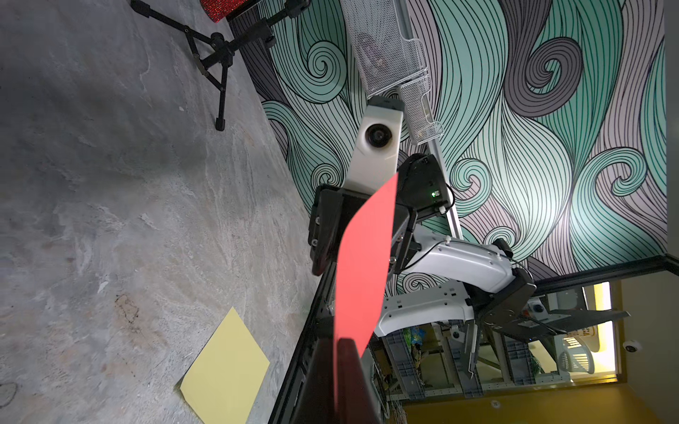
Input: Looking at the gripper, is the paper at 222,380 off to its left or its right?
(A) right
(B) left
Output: B
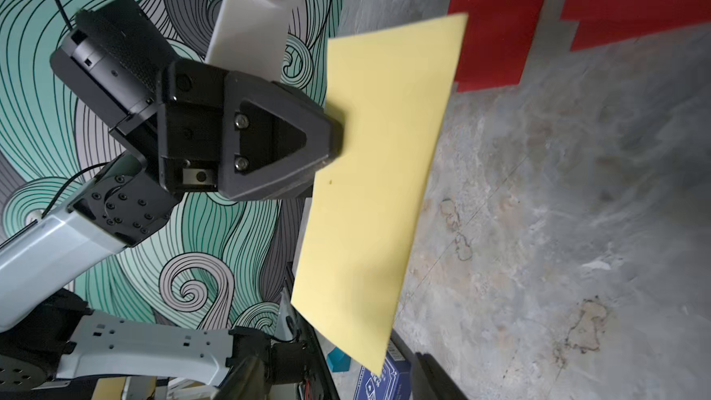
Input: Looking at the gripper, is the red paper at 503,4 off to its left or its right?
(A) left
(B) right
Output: B
